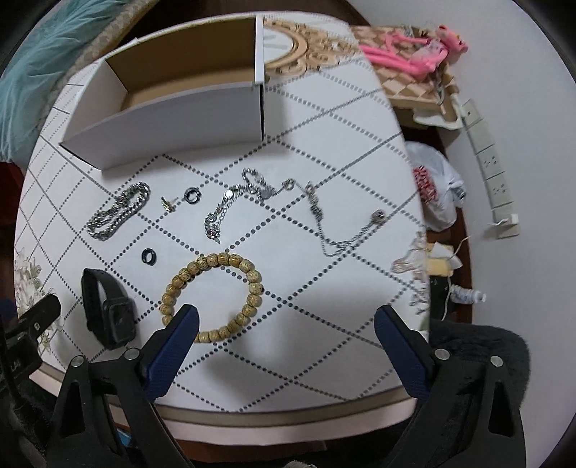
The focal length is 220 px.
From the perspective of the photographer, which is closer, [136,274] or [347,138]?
[136,274]

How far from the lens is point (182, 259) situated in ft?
0.526

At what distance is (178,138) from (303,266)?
14.5 centimetres

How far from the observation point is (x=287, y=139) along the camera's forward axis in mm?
178

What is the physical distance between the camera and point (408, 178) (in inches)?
7.16

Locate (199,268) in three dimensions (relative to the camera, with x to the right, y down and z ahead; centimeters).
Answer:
(-6.4, 1.7, 15.5)

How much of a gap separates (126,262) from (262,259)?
0.400 ft

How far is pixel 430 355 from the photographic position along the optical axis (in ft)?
0.206

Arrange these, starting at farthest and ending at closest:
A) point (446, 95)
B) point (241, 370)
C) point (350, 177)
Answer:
1. point (446, 95)
2. point (350, 177)
3. point (241, 370)

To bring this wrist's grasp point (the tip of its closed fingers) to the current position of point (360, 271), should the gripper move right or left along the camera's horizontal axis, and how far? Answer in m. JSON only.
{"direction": "right", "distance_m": 0.058}

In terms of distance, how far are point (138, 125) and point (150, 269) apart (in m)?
0.114

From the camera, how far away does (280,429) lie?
0.148 m

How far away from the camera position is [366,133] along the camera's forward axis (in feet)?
0.605

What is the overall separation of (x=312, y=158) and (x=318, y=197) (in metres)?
0.035

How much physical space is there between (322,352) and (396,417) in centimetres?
12.3

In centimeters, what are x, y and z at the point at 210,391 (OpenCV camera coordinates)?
(-6.3, 12.3, 14.9)

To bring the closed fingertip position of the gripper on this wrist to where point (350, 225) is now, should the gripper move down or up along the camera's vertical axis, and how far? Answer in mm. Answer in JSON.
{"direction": "up", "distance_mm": 52}

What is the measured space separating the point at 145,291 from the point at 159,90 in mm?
216

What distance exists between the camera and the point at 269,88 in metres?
0.184

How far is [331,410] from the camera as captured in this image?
153 millimetres

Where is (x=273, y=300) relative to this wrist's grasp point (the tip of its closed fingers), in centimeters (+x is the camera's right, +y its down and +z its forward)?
(-1.1, 0.5, 3.2)

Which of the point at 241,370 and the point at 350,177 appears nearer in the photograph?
the point at 241,370

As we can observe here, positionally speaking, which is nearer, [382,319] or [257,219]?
[382,319]

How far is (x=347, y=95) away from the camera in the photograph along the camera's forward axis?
0.621ft

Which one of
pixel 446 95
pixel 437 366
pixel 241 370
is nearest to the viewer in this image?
pixel 437 366

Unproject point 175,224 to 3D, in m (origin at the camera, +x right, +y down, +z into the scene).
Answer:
(-0.090, -0.017, 0.163)

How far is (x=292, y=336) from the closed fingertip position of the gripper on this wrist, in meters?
0.045
